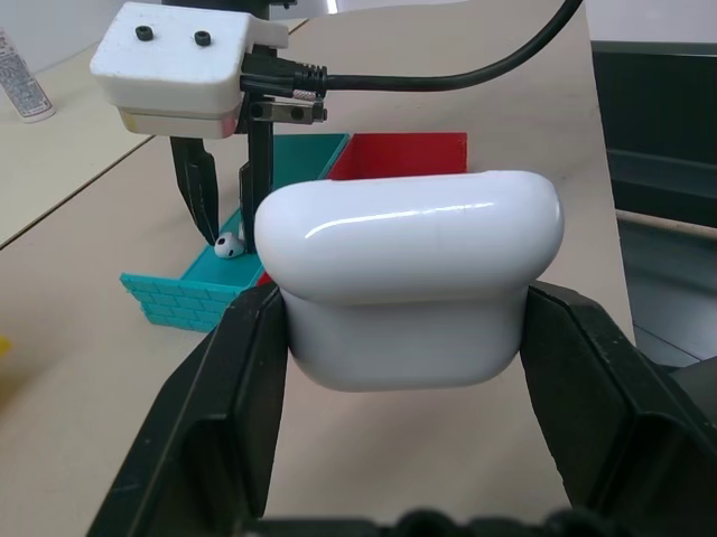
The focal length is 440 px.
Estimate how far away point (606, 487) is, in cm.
6.5
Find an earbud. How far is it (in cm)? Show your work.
Pixel: (227, 246)
Opposite edges: (215, 245), (243, 245)
Apparent span = 243 - 215 = 28 px
Physical span ≈ 1.5 cm
Depth = focal length · physical span / apparent span = 440 · 1.5 / 28 = 23.6 cm
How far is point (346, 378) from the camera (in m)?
0.091
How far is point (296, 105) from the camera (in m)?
0.165
